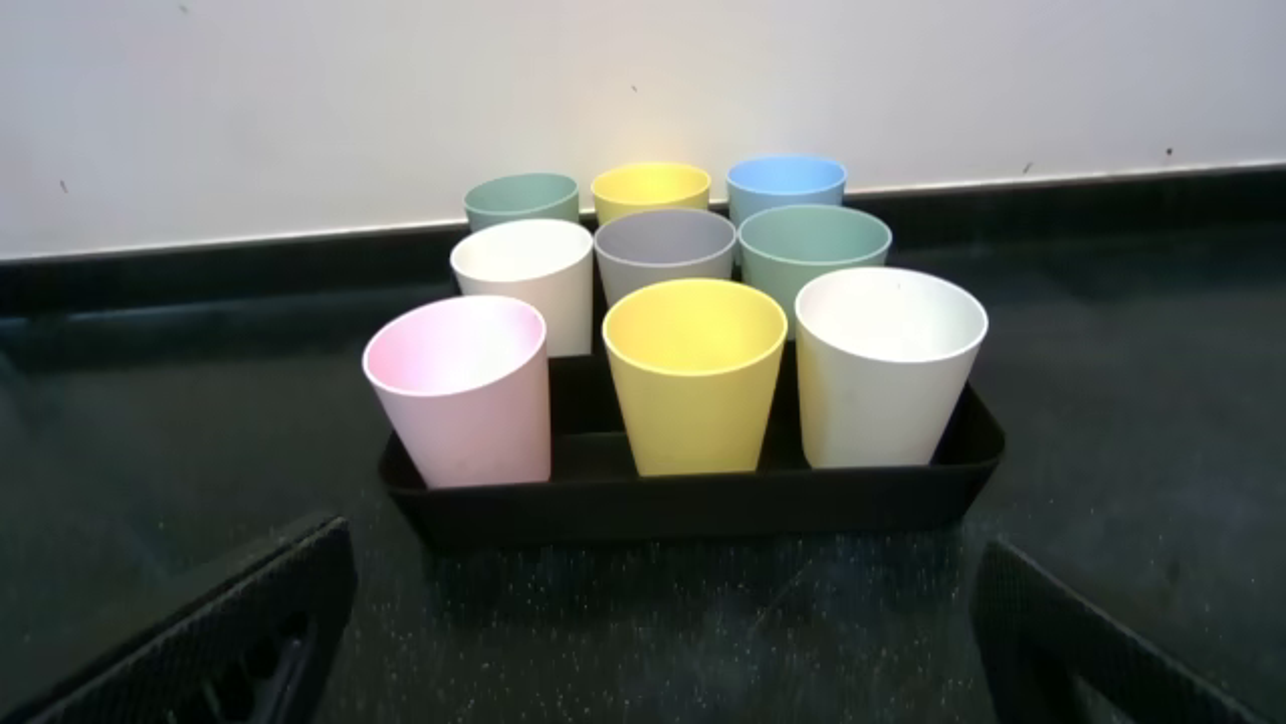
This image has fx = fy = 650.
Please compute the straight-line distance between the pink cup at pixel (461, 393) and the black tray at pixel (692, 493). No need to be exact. About 106 millimeters.
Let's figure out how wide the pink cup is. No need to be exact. About 71 millimeters.
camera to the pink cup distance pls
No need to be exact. About 257 millimeters.
